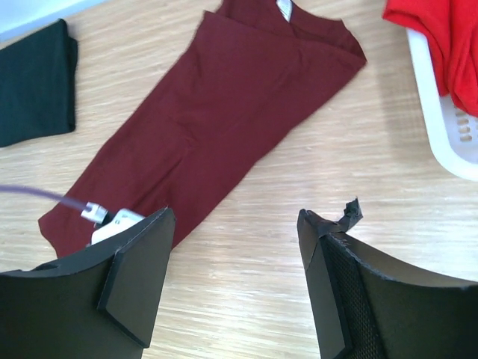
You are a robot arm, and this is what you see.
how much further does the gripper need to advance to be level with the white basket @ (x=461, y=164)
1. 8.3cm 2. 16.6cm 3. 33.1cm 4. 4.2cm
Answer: 1. 8.3cm
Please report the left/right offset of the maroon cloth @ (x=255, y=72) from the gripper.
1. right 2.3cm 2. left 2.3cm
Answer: 1. right 2.3cm
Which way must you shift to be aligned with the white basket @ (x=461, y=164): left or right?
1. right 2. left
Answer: 1. right
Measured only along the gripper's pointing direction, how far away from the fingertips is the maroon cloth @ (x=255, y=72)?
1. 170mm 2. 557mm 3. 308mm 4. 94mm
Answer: 3. 308mm
